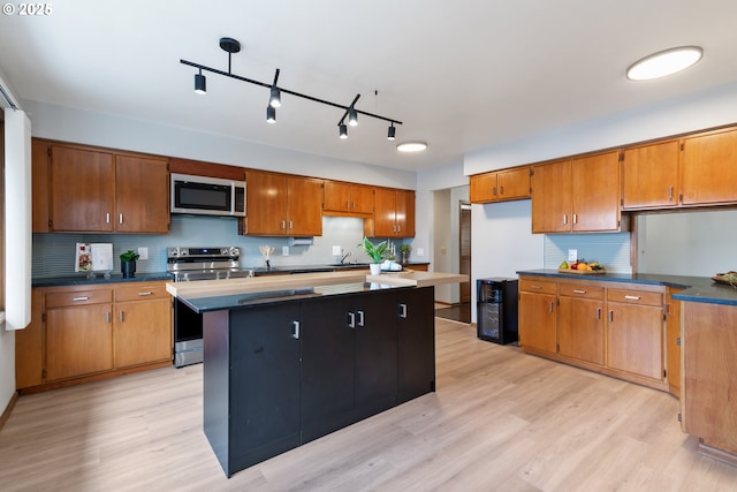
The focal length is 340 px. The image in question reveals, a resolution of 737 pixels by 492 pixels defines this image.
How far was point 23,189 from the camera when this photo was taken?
2527mm

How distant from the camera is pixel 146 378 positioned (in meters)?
3.33

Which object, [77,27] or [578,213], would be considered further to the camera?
[578,213]

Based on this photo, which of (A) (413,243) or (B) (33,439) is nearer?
(B) (33,439)

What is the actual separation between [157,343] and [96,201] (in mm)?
1568

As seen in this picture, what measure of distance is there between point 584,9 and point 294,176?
3688 mm

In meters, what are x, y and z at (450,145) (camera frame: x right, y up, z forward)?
(1.12, 1.36, 4.63)

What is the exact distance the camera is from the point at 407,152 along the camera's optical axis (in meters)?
4.95

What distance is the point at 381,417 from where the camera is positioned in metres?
2.54

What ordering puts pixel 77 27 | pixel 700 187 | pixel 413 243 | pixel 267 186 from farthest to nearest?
pixel 413 243
pixel 267 186
pixel 700 187
pixel 77 27

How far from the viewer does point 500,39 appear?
220 centimetres

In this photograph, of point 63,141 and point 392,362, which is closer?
point 392,362

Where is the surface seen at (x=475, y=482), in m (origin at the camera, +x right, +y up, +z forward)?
(0.58, -1.28, 1.85)

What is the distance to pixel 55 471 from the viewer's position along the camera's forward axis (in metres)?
1.94

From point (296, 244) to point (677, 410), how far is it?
4.45 metres

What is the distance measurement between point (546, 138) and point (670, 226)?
1540 millimetres

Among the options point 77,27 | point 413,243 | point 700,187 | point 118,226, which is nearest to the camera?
point 77,27

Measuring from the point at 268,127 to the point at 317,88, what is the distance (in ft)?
4.12

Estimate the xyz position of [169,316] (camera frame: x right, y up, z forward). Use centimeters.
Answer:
(-210, -74, 360)

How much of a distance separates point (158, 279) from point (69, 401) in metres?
1.22

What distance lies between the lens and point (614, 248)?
3766 mm

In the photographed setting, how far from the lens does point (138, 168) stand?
3.65 meters

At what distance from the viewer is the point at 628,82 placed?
9.14 ft
